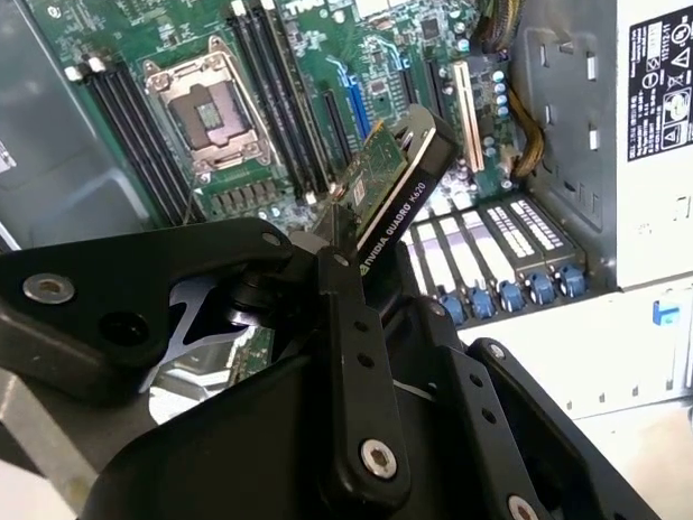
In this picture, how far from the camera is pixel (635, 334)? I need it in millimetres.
496 mm
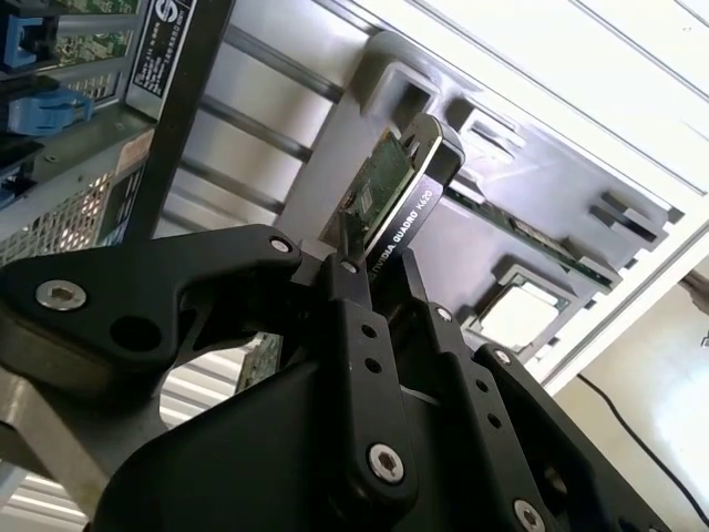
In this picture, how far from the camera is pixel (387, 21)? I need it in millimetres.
226 mm
